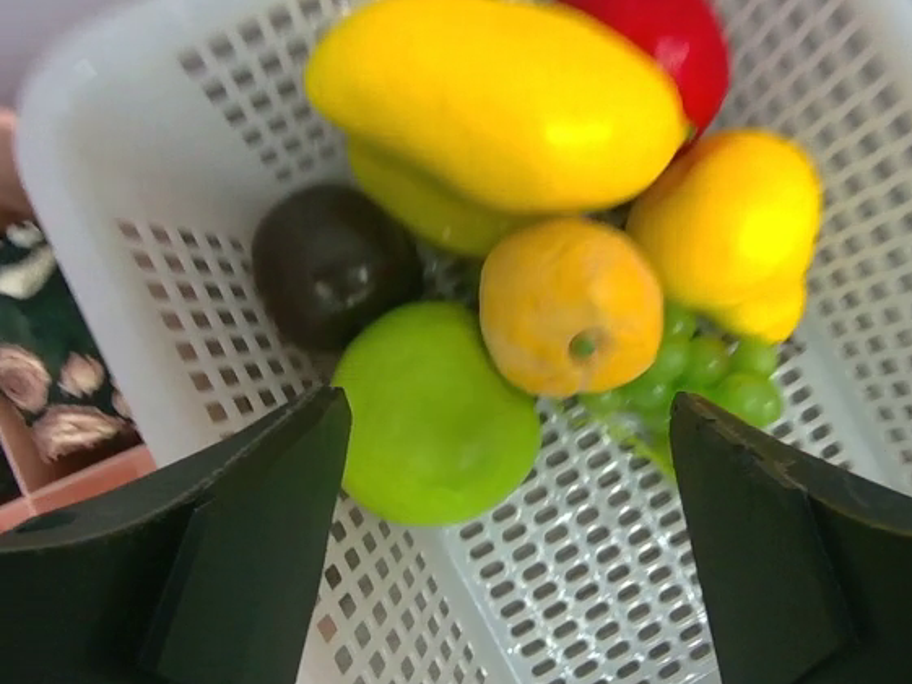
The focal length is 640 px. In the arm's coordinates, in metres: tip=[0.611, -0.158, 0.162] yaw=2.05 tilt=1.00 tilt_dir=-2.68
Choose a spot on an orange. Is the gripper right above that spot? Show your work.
Orange: at (573, 301)
Going straight down, the gripper lands at: (503, 403)
Gap right in the image ≈ 0.020 m
Gap up in the image ≈ 0.030 m
Image right, in the arm's axes = (cos(yaw), sin(yaw)) = (cos(2.05), sin(2.05)) = (-0.461, 0.887)
Image up, in the arm's axes = (-sin(yaw), cos(yaw)) = (-0.887, -0.461)
Move = gap right · image right + gap up · image up = 0.020 · (-0.461, 0.887) + 0.030 · (-0.887, -0.461) = (-0.036, 0.004) m
Goal = tip + move = (0.611, -0.158) + (-0.036, 0.004) = (0.575, -0.154) m
Length of the move = √((-0.036)² + 0.004²) = 0.036 m
Lined up (within 0.02 m)? 0.036 ≥ 0.02, so no
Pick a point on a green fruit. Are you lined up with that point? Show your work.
Green fruit: at (446, 436)
Going straight down, the gripper lands at: (503, 403)
Gap right in the image ≈ -0.018 m
Gap up in the image ≈ -0.011 m
Image right, in the arm's axes = (cos(yaw), sin(yaw)) = (cos(2.05), sin(2.05)) = (-0.461, 0.887)
Image up, in the arm's axes = (-sin(yaw), cos(yaw)) = (-0.887, -0.461)
Move = gap right · image right + gap up · image up = -0.018 · (-0.461, 0.887) + (-0.011) · (-0.887, -0.461) = (0.018, -0.011) m
Goal = tip + move = (0.611, -0.158) + (0.018, -0.011) = (0.629, -0.169) m
Length of the move = √(0.018² + (-0.011)²) = 0.021 m
Lined up (within 0.02 m)? 0.021 ≥ 0.02, so no
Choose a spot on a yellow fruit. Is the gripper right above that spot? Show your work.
Yellow fruit: at (525, 103)
Going straight down, the gripper lands at: (503, 403)
Gap right in the image ≈ 0.006 m
Gap up in the image ≈ 0.085 m
Image right, in the arm's axes = (cos(yaw), sin(yaw)) = (cos(2.05), sin(2.05)) = (-0.461, 0.887)
Image up, in the arm's axes = (-sin(yaw), cos(yaw)) = (-0.887, -0.461)
Move = gap right · image right + gap up · image up = 0.006 · (-0.461, 0.887) + 0.085 · (-0.887, -0.461) = (-0.078, -0.034) m
Goal = tip + move = (0.611, -0.158) + (-0.078, -0.034) = (0.533, -0.192) m
Length of the move = √((-0.078)² + (-0.034)²) = 0.085 m
Lined up (within 0.02 m)? 0.085 ≥ 0.02, so no
